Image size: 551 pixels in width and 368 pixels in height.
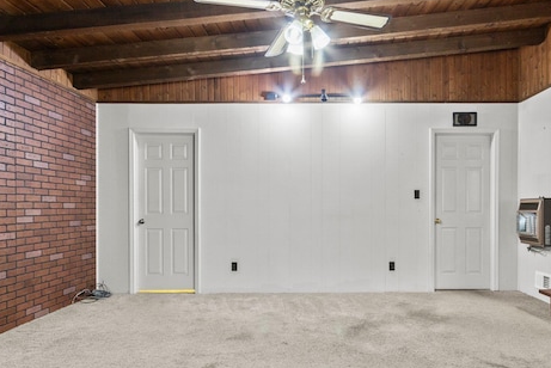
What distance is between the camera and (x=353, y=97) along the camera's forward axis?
16.1ft

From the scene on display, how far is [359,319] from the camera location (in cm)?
367

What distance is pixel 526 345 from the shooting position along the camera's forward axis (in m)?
2.82

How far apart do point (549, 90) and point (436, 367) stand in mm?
3443

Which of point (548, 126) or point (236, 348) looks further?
point (548, 126)

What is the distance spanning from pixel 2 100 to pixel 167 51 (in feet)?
5.02

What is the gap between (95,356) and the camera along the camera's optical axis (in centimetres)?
295

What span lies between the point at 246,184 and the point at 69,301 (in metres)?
2.39

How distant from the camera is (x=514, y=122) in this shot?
189 inches

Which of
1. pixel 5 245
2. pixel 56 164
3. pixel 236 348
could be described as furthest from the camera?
pixel 56 164

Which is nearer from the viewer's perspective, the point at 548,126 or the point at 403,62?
the point at 548,126

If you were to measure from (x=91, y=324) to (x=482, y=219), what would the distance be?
182 inches

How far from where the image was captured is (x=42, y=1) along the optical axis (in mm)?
3383

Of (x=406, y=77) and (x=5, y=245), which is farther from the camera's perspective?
(x=406, y=77)

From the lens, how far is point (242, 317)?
12.8 ft

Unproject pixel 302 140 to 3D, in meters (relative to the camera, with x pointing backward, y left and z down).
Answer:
(-5.03, -0.37, -0.55)

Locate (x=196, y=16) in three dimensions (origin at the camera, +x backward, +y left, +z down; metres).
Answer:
(-3.42, 0.64, -1.39)

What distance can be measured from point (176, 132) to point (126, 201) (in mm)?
1086

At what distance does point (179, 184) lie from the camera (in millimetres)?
5174

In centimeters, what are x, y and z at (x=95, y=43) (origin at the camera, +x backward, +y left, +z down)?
(-426, 182, -142)

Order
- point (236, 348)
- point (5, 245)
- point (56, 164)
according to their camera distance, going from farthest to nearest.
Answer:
point (56, 164), point (5, 245), point (236, 348)

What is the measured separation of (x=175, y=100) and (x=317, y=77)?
1.84 metres

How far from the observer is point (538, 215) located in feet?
13.3
